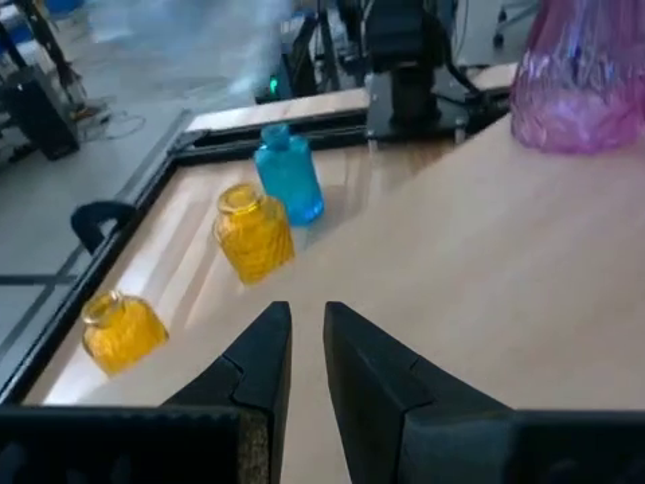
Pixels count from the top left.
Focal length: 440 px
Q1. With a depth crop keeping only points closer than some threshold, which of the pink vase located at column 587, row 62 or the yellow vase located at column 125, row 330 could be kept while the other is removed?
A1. the pink vase

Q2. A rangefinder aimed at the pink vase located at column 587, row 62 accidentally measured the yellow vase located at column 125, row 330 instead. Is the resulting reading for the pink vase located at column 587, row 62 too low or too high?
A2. too high

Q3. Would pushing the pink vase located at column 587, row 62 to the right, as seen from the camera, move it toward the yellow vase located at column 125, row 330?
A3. no

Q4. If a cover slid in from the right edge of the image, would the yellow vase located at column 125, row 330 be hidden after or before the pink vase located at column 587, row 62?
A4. after

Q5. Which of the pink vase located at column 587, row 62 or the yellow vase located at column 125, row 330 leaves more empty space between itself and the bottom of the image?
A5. the pink vase

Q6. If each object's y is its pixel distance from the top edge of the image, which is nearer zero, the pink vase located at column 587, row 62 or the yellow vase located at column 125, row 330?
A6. the pink vase

